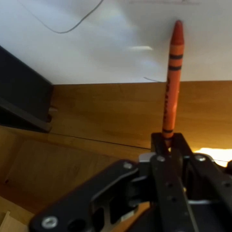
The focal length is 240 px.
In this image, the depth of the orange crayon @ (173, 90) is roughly 5.2 in.
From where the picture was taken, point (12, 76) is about 8.6 in away.
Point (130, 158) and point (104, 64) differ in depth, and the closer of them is point (104, 64).
